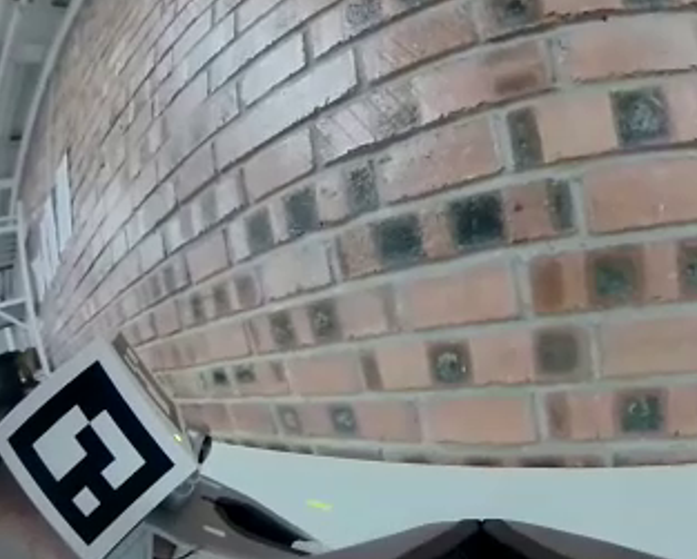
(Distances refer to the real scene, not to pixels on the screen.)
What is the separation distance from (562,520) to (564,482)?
4.7 cm

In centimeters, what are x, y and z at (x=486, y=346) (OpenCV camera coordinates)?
(11.6, 5.5, 26.9)

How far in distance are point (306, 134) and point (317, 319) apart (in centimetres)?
19.7

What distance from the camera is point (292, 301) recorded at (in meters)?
0.410

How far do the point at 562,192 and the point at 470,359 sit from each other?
162 millimetres

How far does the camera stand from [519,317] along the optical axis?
0.249m

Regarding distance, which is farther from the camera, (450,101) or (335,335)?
(335,335)

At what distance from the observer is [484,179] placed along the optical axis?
10.30 inches

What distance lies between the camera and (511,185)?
9.77 inches

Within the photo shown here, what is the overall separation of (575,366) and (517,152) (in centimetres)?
18.1

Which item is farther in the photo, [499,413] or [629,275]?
[499,413]

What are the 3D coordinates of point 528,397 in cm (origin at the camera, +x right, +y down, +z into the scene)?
(15.0, 9.9, 24.6)

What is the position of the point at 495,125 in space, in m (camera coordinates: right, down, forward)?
(0.108, -0.130, 0.253)

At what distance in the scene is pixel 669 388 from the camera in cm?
17.0

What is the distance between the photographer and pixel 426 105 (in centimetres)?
28.9

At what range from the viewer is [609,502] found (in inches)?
6.24

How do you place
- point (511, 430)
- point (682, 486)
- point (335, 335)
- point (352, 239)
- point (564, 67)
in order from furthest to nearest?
1. point (335, 335)
2. point (352, 239)
3. point (511, 430)
4. point (564, 67)
5. point (682, 486)

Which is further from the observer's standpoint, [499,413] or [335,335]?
[335,335]

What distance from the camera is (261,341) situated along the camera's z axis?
456mm

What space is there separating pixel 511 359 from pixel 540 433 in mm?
75

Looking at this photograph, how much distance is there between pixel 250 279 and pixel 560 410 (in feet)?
1.277

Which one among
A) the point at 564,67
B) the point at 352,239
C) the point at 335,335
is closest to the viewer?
the point at 564,67

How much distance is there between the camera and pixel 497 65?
0.816 ft
